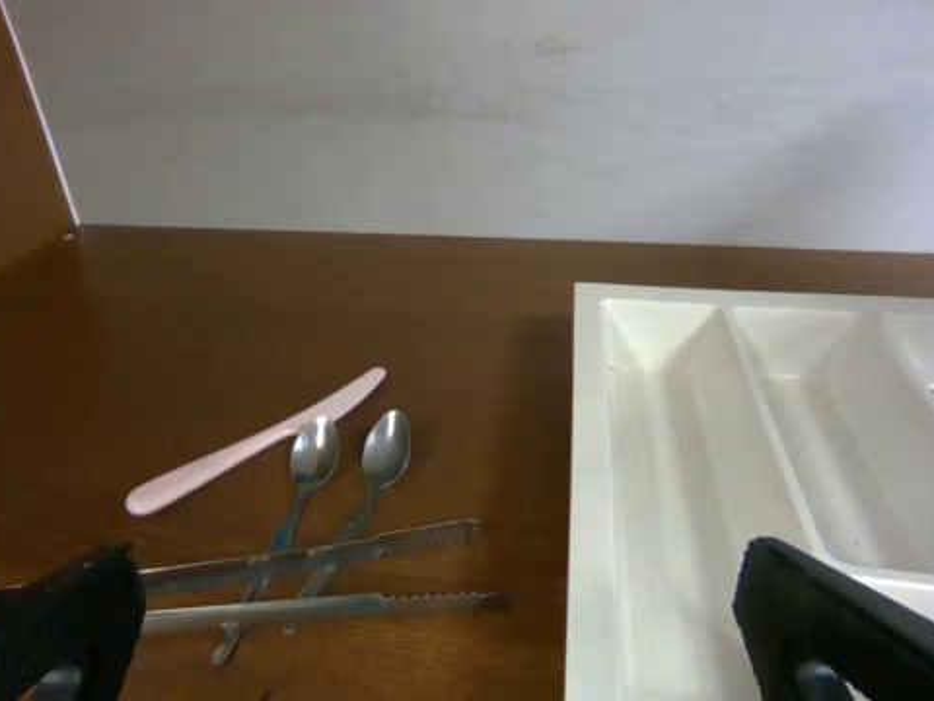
How far do I need to slide sideways to line up with the tray located at <763, 427>?
(1) left by 15.5 cm
(2) right by 15.5 cm
-> 2
In gripper-forward terms, how far away is the tray located at <763, 427> from the tips?
(1) 26.7 cm
(2) 18.7 cm
-> 2
